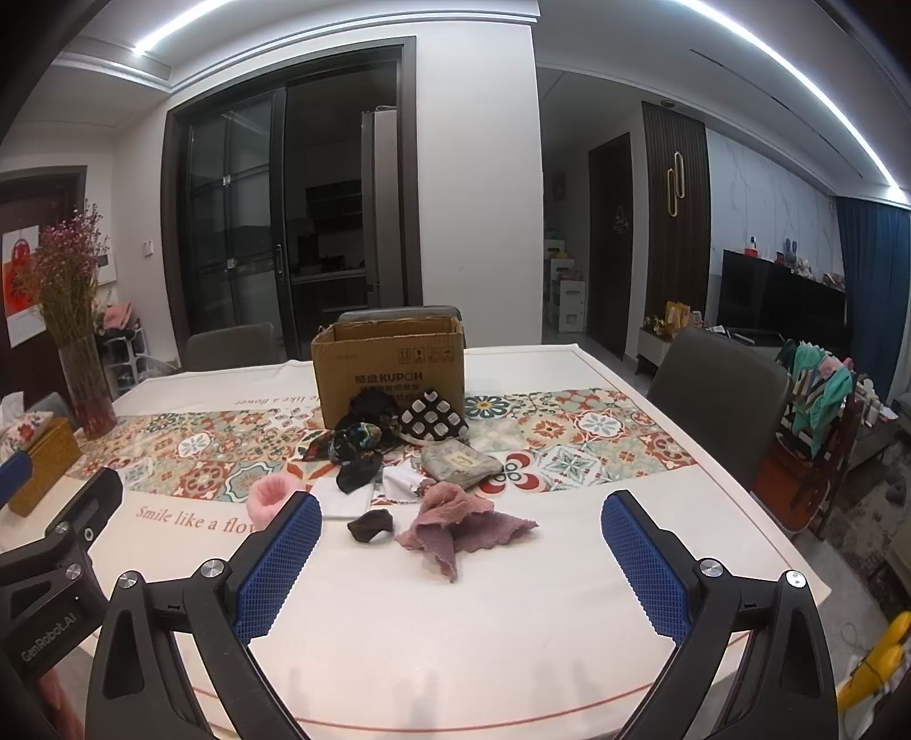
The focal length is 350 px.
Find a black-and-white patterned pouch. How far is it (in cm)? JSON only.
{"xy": [434, 420], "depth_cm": 51.2}
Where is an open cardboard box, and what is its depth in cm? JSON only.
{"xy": [389, 369], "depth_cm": 51.7}
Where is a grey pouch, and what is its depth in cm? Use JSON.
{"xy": [460, 464], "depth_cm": 45.7}
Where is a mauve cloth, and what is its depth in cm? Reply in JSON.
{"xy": [461, 523], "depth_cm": 34.5}
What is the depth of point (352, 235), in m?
3.545
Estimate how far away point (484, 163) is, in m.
1.398
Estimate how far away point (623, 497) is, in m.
0.099
